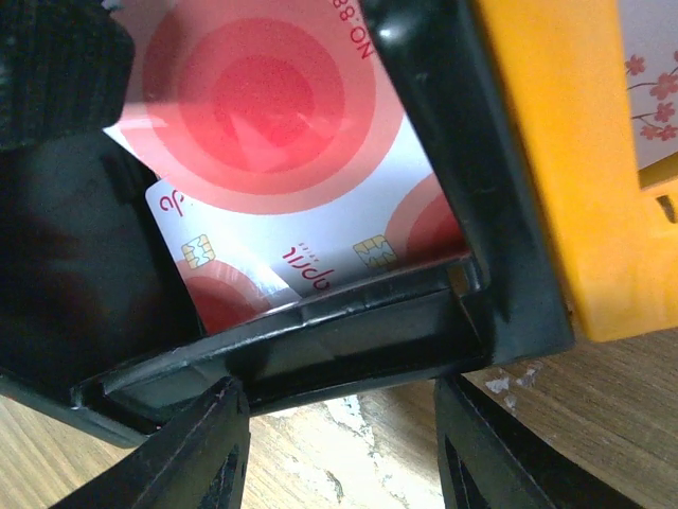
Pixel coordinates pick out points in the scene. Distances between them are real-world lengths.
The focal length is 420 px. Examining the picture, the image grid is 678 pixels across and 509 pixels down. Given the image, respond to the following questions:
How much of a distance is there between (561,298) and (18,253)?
0.374ft

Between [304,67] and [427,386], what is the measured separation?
85 millimetres

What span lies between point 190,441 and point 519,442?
5.1cm

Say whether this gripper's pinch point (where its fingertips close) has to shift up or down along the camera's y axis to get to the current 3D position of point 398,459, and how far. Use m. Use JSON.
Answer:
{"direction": "down", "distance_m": 0.024}

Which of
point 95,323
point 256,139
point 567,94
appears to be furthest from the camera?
point 95,323

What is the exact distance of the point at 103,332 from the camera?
10.9 cm

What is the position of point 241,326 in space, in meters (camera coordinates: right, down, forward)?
(-0.020, 0.014, 0.085)

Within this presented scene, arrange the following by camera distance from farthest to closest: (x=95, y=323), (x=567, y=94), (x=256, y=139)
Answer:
(x=95, y=323) > (x=256, y=139) > (x=567, y=94)

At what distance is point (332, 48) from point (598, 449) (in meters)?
0.105

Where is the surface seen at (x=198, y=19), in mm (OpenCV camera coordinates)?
(-25, -42, 74)

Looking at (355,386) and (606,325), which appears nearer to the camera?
(606,325)

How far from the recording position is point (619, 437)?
94 mm

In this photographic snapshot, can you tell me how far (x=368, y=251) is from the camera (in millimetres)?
94

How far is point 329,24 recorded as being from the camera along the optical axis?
7.3 cm

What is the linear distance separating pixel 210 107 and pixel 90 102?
2.3 centimetres

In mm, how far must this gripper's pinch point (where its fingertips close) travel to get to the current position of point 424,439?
33

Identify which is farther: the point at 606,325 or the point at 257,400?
the point at 257,400

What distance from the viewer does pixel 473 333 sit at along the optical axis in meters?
0.073

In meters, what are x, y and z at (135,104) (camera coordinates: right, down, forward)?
(-0.041, -0.030, 0.082)

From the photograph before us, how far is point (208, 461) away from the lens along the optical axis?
7.1 cm

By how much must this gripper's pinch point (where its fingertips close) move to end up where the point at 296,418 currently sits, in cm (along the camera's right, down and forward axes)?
(-1.4, 1.8, 3.3)

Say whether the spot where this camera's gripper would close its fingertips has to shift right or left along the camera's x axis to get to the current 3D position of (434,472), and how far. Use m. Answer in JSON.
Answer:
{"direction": "right", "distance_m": 0.025}

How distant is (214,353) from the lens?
86mm

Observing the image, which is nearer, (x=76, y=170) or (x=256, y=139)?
(x=256, y=139)

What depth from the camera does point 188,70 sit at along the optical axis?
0.257ft

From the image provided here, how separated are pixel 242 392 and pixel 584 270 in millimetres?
72

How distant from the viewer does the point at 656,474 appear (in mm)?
91
